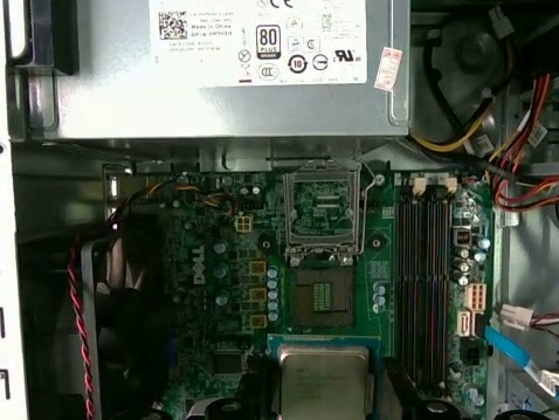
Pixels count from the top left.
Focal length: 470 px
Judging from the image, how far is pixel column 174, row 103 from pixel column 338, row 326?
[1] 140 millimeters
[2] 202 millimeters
[2] 202 millimeters
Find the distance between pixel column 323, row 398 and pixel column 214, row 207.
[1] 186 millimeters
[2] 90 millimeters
[1] 186 millimeters
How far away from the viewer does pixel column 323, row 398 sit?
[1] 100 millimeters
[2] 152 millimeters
[2] 152 millimeters
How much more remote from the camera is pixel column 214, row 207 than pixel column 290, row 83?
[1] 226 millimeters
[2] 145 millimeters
[2] 145 millimeters
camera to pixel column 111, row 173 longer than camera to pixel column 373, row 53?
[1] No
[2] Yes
[2] Yes
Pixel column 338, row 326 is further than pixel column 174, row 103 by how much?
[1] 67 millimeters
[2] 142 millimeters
[2] 142 millimeters
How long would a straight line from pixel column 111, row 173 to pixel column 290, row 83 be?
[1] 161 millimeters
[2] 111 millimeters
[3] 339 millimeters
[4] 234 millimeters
[1] 161 millimeters
